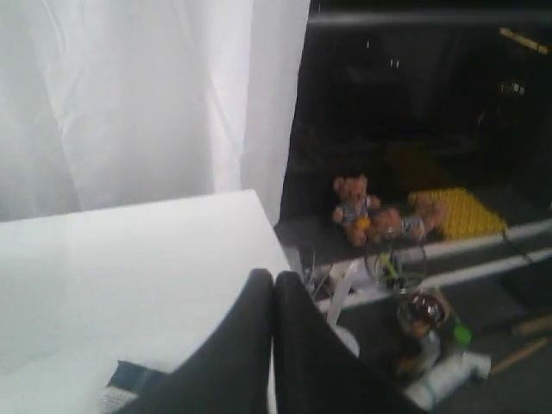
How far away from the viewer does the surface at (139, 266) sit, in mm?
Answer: 608
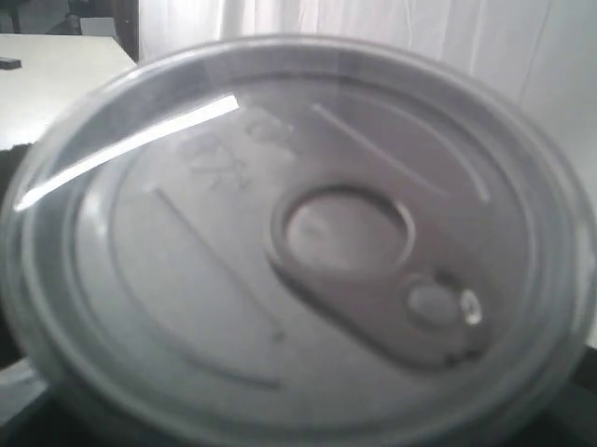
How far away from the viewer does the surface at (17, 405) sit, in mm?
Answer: 65
